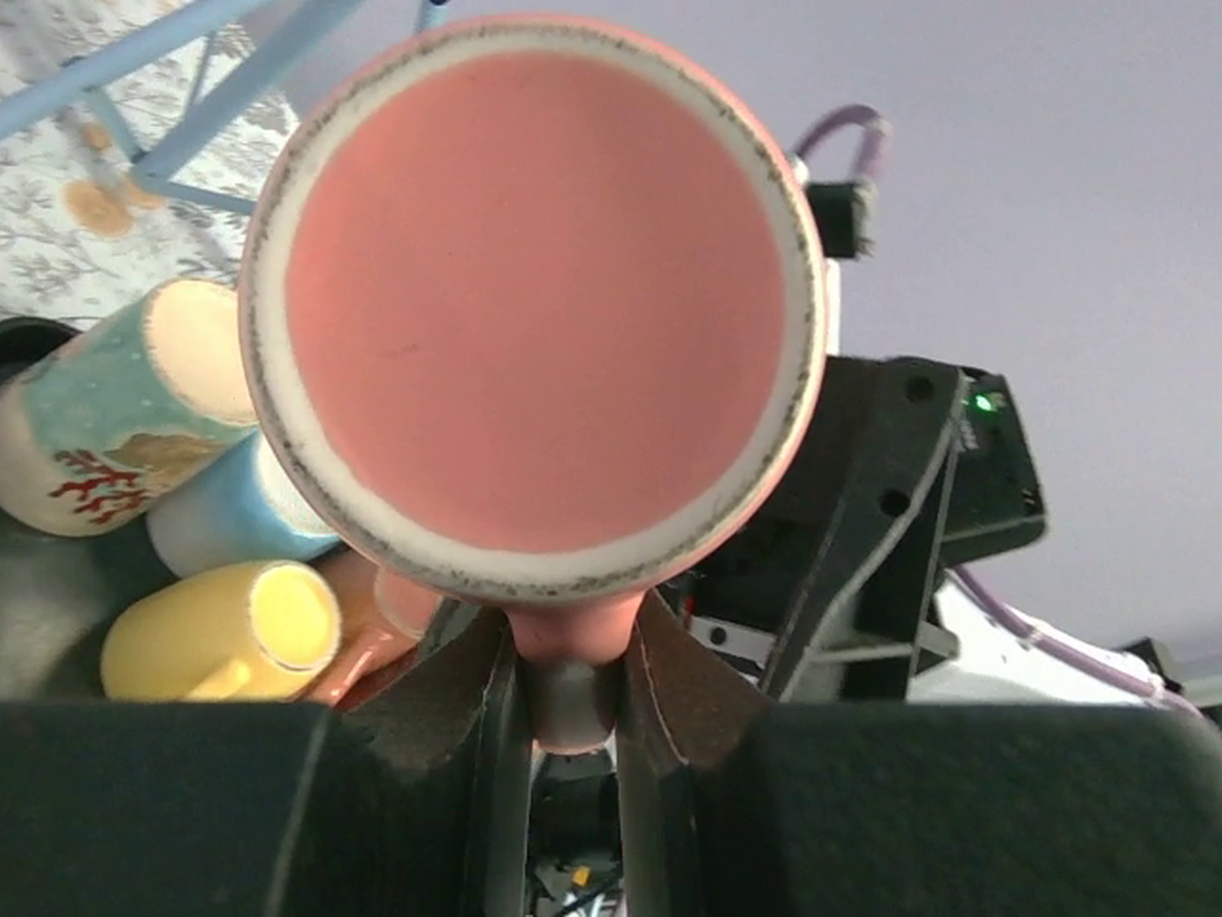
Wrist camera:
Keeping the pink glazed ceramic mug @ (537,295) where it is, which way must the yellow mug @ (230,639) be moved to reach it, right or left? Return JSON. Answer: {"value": "right"}
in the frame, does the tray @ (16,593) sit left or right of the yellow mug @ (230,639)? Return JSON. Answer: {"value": "left"}
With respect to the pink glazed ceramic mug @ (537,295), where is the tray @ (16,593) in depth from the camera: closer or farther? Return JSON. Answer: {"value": "farther"}
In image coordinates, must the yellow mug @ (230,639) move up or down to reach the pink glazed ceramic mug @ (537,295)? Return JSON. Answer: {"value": "up"}
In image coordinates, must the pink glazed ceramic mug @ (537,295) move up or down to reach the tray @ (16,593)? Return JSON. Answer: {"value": "down"}
